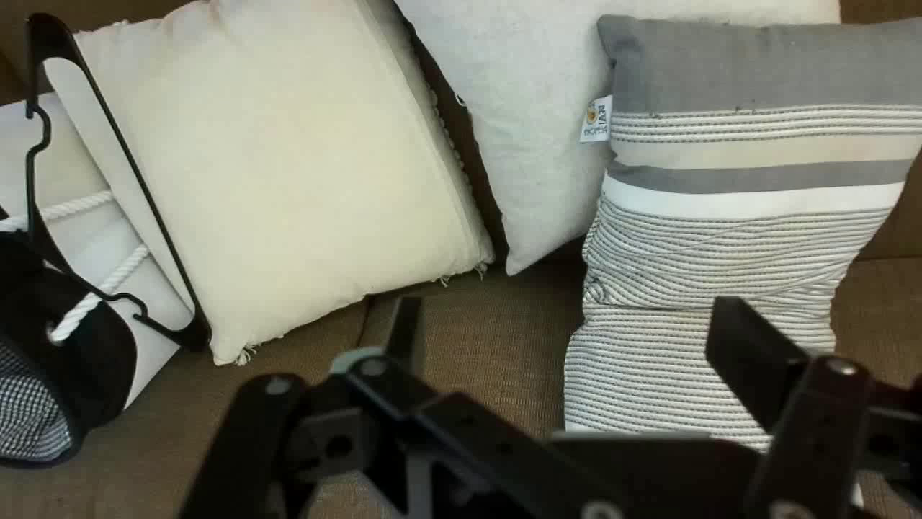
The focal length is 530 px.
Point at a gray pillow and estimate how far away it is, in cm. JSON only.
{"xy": [766, 116], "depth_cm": 45.1}
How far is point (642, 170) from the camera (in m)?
0.498
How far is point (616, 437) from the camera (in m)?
0.097
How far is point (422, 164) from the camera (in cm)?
69.2
